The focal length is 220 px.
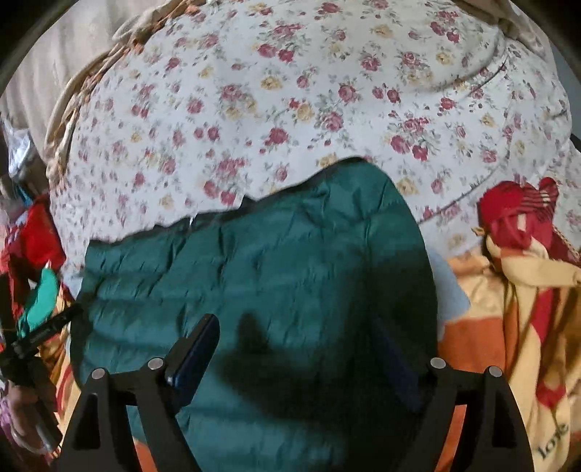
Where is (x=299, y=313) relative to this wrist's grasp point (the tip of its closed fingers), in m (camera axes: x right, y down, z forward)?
(0.003, -0.001, 0.008)

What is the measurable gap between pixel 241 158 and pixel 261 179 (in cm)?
4.4

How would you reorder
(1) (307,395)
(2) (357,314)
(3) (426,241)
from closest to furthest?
(1) (307,395), (2) (357,314), (3) (426,241)

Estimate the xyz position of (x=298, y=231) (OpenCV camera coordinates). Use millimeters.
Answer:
(5, -20, 177)

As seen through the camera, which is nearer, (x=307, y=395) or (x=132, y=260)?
(x=307, y=395)

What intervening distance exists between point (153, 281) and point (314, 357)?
0.166 meters

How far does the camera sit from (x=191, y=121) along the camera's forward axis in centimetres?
26.4

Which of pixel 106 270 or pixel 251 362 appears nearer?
pixel 251 362

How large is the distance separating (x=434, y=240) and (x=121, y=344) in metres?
0.364

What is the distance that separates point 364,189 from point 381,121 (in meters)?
0.159

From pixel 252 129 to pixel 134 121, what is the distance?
0.795ft

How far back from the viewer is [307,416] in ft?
0.319

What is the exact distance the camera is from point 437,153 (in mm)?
217

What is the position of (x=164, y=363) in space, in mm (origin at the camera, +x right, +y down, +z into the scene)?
(-49, 41, 69)

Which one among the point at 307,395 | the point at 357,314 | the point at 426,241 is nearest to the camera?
the point at 307,395

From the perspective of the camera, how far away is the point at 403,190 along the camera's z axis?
0.237 meters

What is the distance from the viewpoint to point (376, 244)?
0.473ft

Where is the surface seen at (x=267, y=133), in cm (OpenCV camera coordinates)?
(-3.4, -16.5, 26.5)

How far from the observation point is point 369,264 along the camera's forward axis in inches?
5.54

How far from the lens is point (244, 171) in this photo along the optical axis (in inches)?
11.02

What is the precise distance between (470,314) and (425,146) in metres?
0.212

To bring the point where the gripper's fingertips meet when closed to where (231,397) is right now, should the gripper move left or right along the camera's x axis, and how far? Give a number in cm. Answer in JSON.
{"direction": "left", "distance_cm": 3.8}

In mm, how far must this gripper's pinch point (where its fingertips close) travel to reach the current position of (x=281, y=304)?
18

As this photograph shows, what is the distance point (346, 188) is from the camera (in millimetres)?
166

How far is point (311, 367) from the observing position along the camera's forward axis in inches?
4.61

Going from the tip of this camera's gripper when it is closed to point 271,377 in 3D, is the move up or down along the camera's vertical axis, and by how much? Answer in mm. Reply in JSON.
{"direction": "down", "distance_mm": 34}
